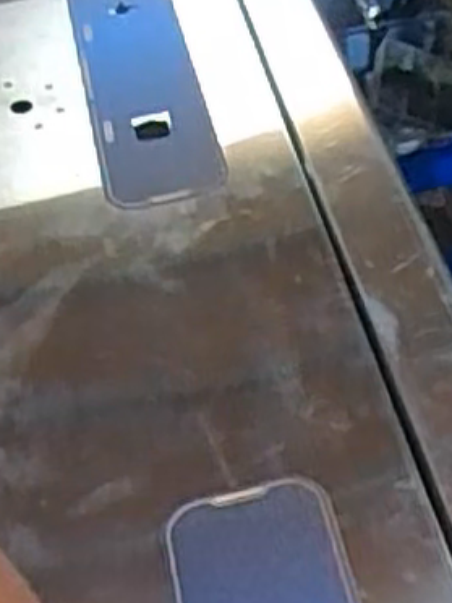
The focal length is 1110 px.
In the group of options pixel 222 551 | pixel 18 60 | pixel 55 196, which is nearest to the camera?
pixel 222 551

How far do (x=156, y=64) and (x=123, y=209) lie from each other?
0.612 ft

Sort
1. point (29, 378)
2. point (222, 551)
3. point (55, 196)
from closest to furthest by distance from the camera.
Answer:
point (222, 551) < point (29, 378) < point (55, 196)

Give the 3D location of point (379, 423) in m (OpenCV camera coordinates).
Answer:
(0.097, 0.076, 0.706)

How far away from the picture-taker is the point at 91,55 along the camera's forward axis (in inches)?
39.07

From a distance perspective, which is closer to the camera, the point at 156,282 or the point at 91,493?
the point at 91,493

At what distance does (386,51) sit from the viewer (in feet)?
5.568

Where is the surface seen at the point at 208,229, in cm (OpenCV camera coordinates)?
(-1.4, -5.5, 84.3)

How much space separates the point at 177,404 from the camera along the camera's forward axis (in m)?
0.734

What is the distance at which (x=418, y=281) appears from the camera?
76.4cm

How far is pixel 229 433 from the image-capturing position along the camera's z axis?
716mm

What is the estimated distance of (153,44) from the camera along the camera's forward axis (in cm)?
101.2

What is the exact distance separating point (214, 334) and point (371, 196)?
16.9 centimetres

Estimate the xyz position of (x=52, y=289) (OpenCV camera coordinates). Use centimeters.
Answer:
(-12.5, -0.9, 80.8)

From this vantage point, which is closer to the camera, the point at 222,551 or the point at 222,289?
the point at 222,551

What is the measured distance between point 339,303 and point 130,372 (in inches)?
5.92

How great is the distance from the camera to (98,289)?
81.4cm

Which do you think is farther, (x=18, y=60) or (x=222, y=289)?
(x=18, y=60)

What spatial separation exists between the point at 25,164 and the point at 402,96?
35.54 inches

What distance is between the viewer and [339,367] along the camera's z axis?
74.0 centimetres

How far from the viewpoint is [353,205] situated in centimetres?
83.5

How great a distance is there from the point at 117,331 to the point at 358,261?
0.176 metres

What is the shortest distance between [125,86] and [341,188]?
0.732 feet
